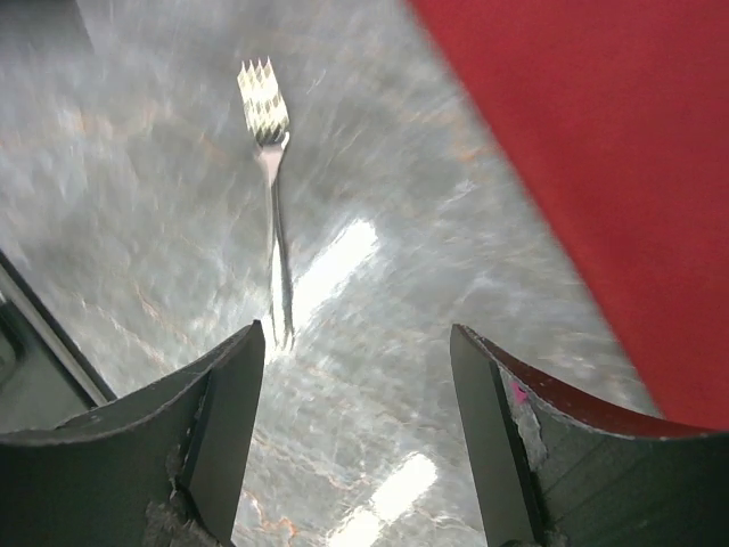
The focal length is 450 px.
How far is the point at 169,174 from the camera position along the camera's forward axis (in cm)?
33.1

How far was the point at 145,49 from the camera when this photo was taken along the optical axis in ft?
1.122

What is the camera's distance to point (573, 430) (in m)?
0.067

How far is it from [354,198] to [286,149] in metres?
0.062

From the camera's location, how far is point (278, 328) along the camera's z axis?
0.306m

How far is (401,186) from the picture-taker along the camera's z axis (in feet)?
0.968

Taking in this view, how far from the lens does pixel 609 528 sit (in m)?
0.061

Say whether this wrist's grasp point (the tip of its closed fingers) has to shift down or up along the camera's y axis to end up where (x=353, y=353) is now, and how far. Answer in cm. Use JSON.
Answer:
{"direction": "down", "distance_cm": 3.1}

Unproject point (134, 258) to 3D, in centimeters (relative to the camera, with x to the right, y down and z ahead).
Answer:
(-17.1, -1.2, 33.2)

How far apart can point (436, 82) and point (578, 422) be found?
27.0 centimetres

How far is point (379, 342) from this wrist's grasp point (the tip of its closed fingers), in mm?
145

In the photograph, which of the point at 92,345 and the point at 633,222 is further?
the point at 92,345

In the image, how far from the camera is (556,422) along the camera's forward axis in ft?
0.238

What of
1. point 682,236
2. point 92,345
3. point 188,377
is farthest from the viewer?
point 92,345

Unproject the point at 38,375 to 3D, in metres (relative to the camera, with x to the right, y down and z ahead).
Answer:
(-0.252, 0.078, 0.342)

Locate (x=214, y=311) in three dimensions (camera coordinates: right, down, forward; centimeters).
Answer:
(-10.5, 2.6, 31.6)

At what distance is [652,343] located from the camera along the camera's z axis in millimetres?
254

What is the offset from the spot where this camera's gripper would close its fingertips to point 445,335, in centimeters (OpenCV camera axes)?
(5.5, 1.8, 13.4)

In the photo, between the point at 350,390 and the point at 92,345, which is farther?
the point at 92,345

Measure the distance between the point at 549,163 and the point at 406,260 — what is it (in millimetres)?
107

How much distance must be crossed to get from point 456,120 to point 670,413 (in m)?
0.216

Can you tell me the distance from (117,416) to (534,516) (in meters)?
0.077

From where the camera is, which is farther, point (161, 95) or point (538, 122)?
point (161, 95)

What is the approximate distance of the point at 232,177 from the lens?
320 mm

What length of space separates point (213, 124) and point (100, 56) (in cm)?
11.9

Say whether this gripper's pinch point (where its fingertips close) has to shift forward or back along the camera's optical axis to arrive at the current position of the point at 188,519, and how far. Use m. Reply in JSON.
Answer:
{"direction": "back", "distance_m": 0.063}

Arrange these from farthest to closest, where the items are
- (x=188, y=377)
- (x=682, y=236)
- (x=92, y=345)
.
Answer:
1. (x=92, y=345)
2. (x=682, y=236)
3. (x=188, y=377)
